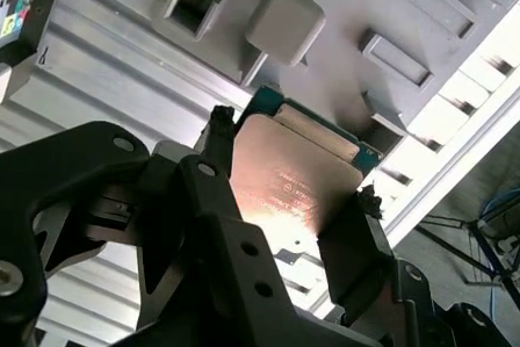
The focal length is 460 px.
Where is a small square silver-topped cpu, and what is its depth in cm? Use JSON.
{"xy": [286, 23], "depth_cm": 20.6}
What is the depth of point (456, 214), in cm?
145.8
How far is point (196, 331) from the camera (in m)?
0.074
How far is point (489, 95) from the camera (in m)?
0.372
